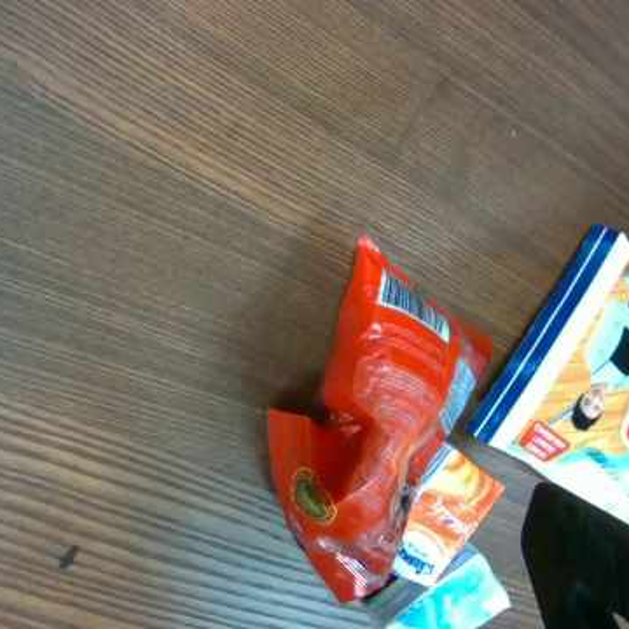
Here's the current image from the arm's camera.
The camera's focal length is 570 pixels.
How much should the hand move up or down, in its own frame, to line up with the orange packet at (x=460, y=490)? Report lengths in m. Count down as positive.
0.139
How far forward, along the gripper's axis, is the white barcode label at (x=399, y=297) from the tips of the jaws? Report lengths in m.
0.157
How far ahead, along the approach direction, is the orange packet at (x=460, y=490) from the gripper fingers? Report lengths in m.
0.154
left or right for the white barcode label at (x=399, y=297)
right
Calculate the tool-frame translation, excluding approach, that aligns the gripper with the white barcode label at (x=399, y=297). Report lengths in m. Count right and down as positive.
0.069, 0.030
